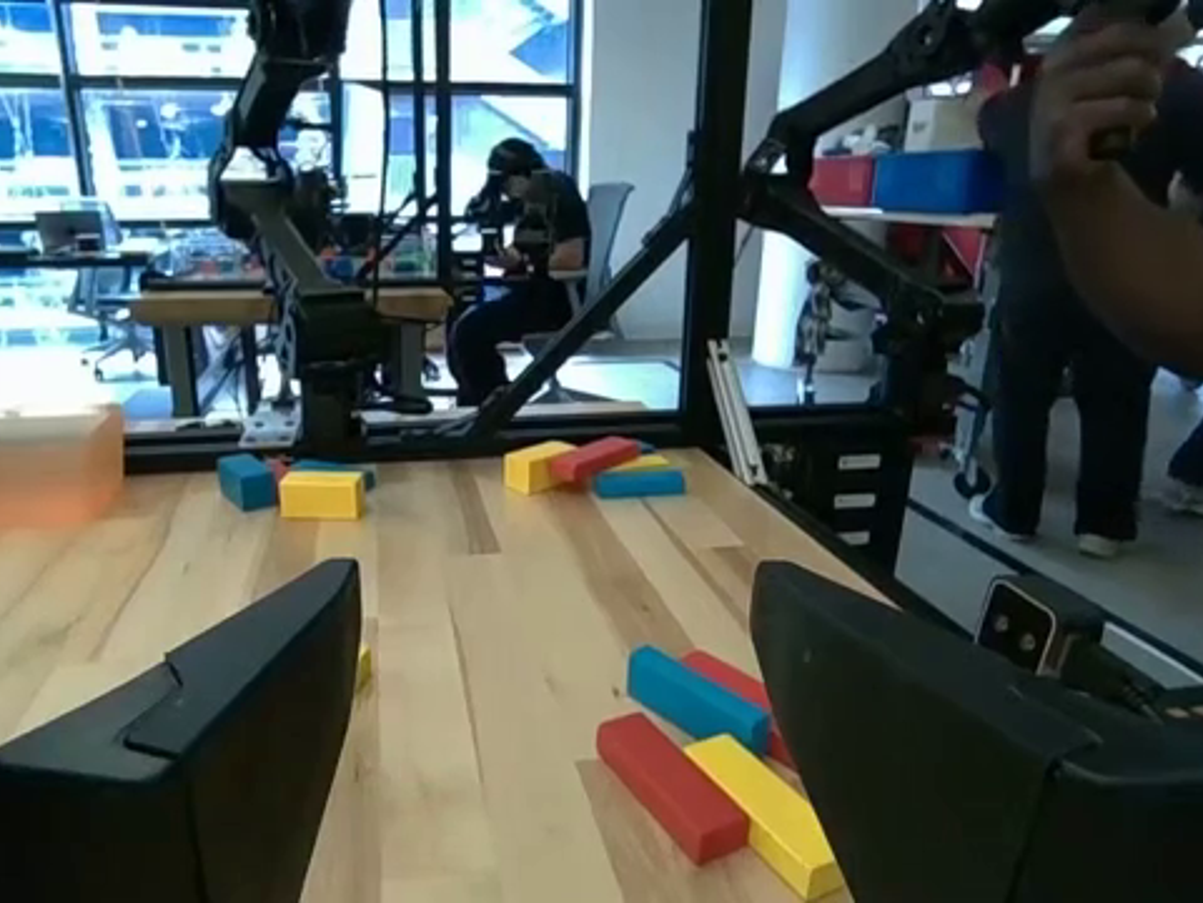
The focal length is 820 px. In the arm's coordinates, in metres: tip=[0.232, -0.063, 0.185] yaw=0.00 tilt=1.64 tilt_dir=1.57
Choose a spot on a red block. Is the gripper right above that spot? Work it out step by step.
Red block: at (672, 788)
Where the gripper would land: below the picture
Gap right in the picture ~ 0.063 m
Gap up in the picture ~ 0.177 m
Picture right, in the arm's axes = (cos(yaw), sin(yaw)) = (cos(0.00), sin(0.00)) = (1.000, 0.000)
Picture up, in the arm's axes = (-sin(yaw), cos(yaw)) = (0.000, 1.000)
Move = gap right * picture right + gap up * picture up = 0.063 * (1.000, 0.000) + 0.177 * (0.000, 1.000) = (0.063, 0.177) m
Target = tip + move = (0.232, -0.063) + (0.063, 0.177) = (0.295, 0.114) m
Distance to move = sqrt(0.063**2 + 0.177**2) = 0.188 m
Lined up (within 0.02 m)? 0.188 >= 0.02, so no
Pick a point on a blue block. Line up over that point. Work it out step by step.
Blue block: at (685, 698)
Where the gripper would land: below the picture
Gap right in the picture ~ 0.080 m
Gap up in the picture ~ 0.236 m
Picture right, in the arm's axes = (cos(yaw), sin(yaw)) = (cos(0.00), sin(0.00)) = (1.000, 0.000)
Picture up, in the arm's axes = (-sin(yaw), cos(yaw)) = (0.000, 1.000)
Move = gap right * picture right + gap up * picture up = 0.080 * (1.000, 0.000) + 0.236 * (0.000, 1.000) = (0.080, 0.236) m
Target = tip + move = (0.232, -0.063) + (0.080, 0.236) = (0.312, 0.173) m
Distance to move = sqrt(0.080**2 + 0.236**2) = 0.249 m
Lined up before the move (within 0.02 m)? 0.249 >= 0.02, so no
